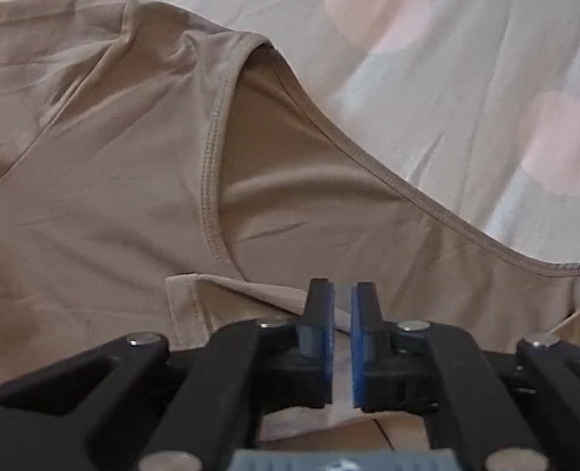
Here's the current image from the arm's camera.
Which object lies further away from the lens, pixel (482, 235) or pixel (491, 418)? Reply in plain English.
My answer is pixel (482, 235).
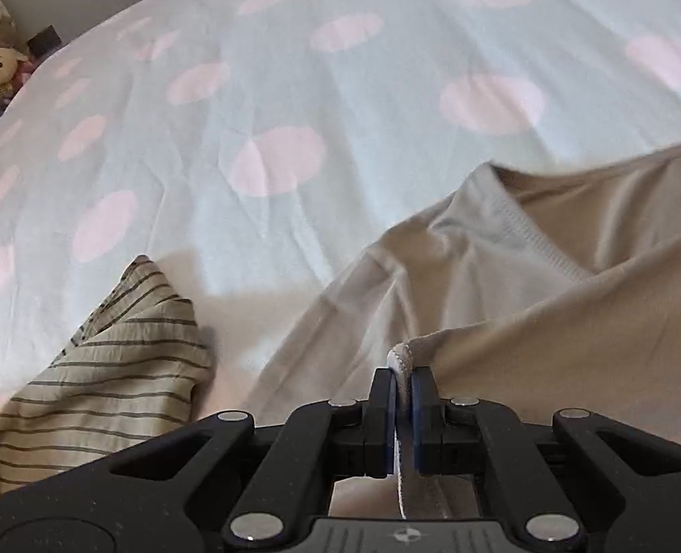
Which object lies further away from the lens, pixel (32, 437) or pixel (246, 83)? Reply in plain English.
My answer is pixel (246, 83).
